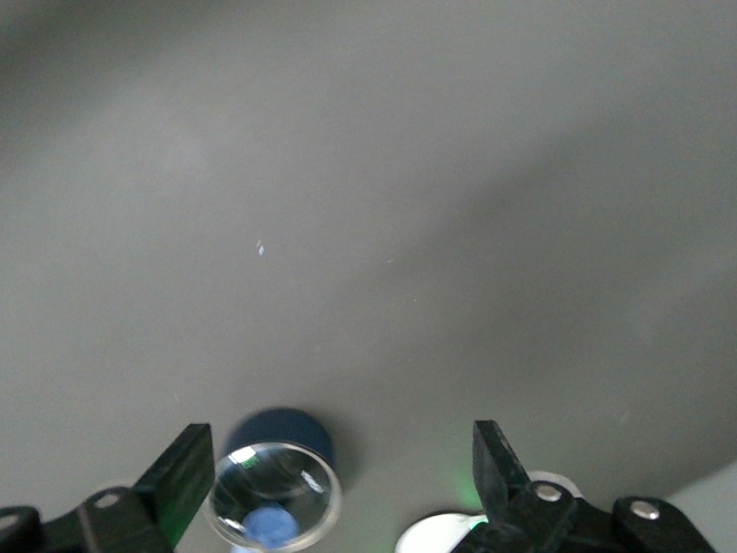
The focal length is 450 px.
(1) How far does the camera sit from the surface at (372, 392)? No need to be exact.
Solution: 64 cm
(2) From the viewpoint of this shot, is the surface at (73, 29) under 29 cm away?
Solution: nope
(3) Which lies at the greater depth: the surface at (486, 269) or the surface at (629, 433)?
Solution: the surface at (629, 433)
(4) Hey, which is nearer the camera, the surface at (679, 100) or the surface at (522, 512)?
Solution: the surface at (522, 512)
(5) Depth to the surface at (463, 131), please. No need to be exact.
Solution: 55 cm
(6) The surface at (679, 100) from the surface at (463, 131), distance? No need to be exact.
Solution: 29 cm
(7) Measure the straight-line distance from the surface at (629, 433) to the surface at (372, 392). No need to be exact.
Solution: 43 cm
